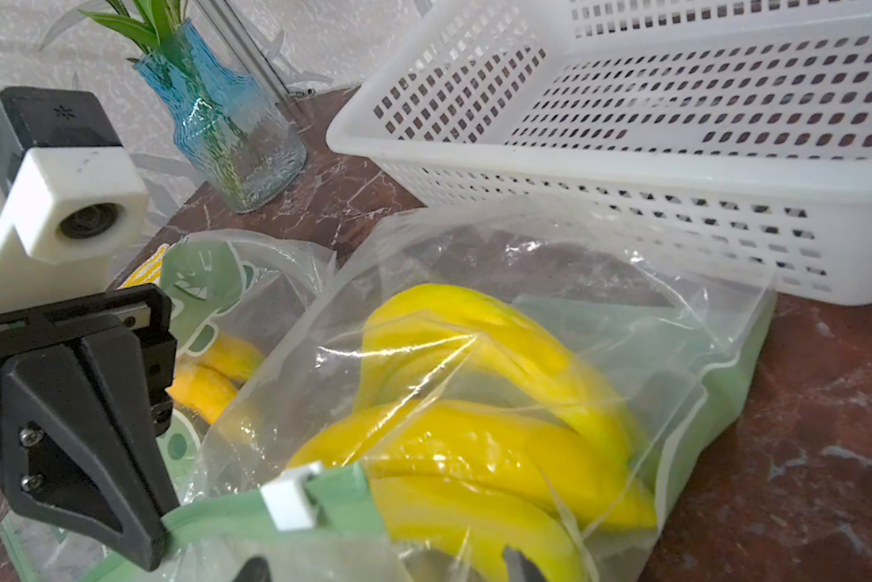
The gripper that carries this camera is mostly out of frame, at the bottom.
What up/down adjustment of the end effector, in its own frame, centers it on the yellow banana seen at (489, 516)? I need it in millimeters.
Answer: down by 69 mm
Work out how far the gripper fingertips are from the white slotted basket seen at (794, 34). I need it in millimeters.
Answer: 406 mm
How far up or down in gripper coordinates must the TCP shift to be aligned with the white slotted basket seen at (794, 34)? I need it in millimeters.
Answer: up by 64 mm
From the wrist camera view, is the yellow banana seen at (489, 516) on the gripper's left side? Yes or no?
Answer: no
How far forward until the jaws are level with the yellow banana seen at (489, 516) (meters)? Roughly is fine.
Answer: 0.07 m
